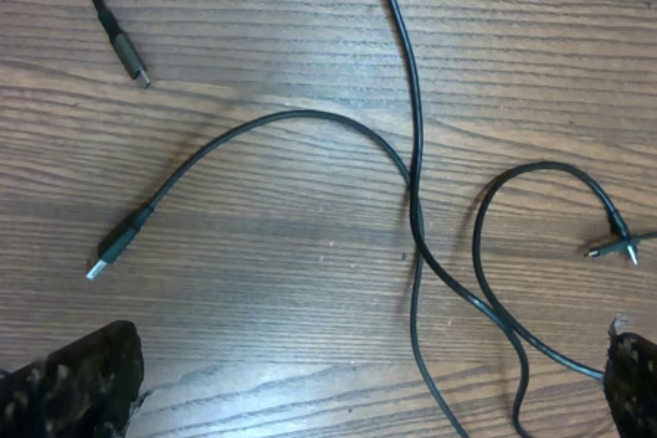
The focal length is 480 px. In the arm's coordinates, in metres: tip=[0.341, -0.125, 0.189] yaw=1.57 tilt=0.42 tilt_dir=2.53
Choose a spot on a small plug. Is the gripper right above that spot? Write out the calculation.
Small plug: at (119, 238)
Spot straight below the gripper: (297, 203)
Gap right in the image ≈ -0.096 m
Gap up in the image ≈ -0.015 m
Image right, in the arm's axes = (cos(yaw), sin(yaw)) = (cos(1.57), sin(1.57)) = (0.001, 1.000)
Image up, in the arm's axes = (-sin(yaw), cos(yaw)) = (-1.000, 0.001)
Move = gap right * image right + gap up * image up = -0.096 * (0.001, 1.000) + (-0.015) * (-1.000, 0.001) = (0.015, -0.096) m
Target = tip + move = (0.341, -0.125) + (0.015, -0.096) = (0.356, -0.221) m
Length of the move = sqrt(0.015^2 + (-0.096)^2) = 0.097 m
Lined up (within 0.02 m)? 0.097 >= 0.02, so no
